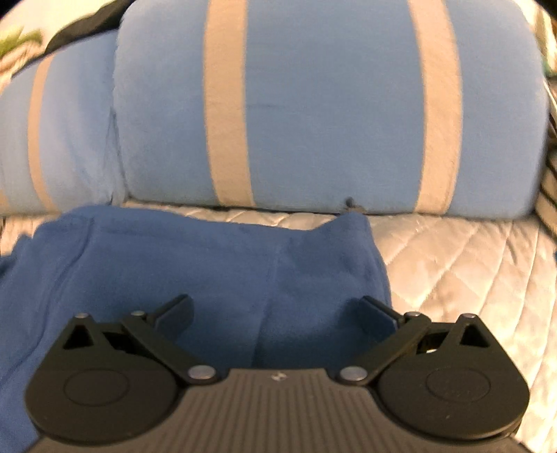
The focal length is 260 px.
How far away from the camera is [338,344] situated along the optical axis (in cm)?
12.3

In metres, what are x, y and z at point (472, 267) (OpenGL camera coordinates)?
(0.176, -0.028, -0.184)

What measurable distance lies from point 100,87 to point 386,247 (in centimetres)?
41.7

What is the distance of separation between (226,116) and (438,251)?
23.6 cm

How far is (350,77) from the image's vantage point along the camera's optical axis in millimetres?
194

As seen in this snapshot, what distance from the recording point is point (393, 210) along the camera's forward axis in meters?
0.253

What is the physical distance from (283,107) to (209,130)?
0.259ft

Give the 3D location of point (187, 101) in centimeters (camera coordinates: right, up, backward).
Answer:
(-9.4, 14.0, -23.2)

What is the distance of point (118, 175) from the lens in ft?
1.027

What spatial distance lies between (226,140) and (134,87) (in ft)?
0.472

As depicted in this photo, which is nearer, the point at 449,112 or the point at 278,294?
the point at 278,294

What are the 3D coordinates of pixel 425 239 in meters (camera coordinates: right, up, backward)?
(0.138, -0.003, -0.213)

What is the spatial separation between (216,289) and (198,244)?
0.057m

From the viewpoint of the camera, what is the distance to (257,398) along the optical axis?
48 millimetres

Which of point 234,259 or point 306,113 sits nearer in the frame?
point 234,259

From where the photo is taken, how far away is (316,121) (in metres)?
0.219

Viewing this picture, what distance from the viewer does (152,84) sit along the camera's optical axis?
230mm

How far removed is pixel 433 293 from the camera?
0.173m

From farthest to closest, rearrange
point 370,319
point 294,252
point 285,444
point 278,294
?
point 294,252 > point 278,294 > point 370,319 > point 285,444

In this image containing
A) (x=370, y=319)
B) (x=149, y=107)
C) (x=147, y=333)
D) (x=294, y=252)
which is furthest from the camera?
(x=149, y=107)

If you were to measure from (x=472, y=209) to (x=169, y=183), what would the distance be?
35.5cm

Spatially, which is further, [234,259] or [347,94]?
[347,94]

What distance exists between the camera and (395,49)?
172mm
